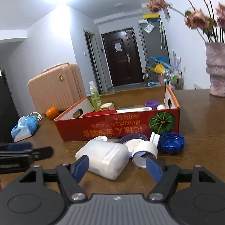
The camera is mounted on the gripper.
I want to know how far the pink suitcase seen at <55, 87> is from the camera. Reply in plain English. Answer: Looking through the camera, the pink suitcase seen at <55, 87> is about 61.9 cm away.
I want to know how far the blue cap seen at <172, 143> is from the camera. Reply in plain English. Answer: Looking through the camera, the blue cap seen at <172, 143> is about 23.6 cm away.
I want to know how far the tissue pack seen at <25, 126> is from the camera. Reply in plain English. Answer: Looking through the camera, the tissue pack seen at <25, 126> is about 46.5 cm away.
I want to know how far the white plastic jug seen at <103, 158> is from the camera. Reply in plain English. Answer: Looking through the camera, the white plastic jug seen at <103, 158> is about 20.9 cm away.
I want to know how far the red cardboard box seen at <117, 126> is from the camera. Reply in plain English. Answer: Looking through the camera, the red cardboard box seen at <117, 126> is about 30.8 cm away.
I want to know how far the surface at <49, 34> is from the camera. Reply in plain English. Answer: Looking through the camera, the surface at <49, 34> is about 253.1 cm away.
